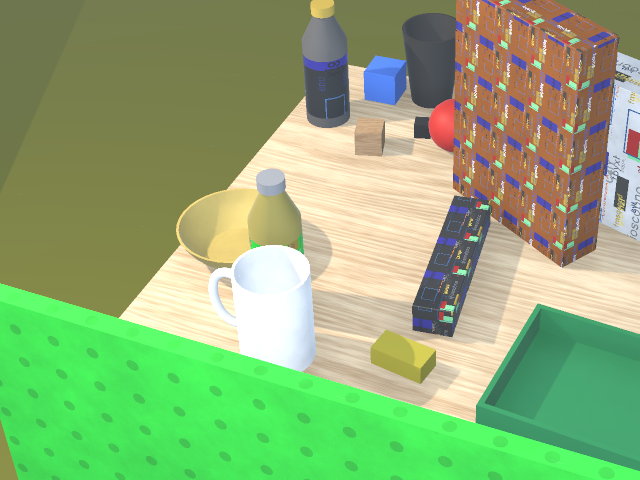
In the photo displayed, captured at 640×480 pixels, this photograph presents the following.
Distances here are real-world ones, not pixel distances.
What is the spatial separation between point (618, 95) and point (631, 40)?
2166 mm

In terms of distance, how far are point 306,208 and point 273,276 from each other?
0.227m

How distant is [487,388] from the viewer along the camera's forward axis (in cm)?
125.6

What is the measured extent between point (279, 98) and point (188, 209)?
185.1 cm

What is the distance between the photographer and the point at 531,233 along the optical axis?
1466mm

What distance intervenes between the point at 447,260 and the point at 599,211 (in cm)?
18.2

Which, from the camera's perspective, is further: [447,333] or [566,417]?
[447,333]

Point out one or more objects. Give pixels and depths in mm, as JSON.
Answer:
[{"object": "cube", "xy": [385, 80], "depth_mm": 1703}]

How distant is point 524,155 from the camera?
4.647 feet

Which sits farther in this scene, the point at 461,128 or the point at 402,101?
the point at 402,101

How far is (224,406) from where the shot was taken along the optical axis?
109.5 centimetres

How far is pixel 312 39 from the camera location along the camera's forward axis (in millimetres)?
1615

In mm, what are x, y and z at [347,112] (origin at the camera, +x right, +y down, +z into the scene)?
(36, -169, 1690)

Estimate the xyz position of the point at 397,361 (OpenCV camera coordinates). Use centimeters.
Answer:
(8.0, 12.5, 131.4)

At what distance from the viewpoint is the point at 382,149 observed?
163.2cm

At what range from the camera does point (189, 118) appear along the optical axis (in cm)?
326.7

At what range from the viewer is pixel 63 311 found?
1.128 m

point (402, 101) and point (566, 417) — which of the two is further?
point (402, 101)
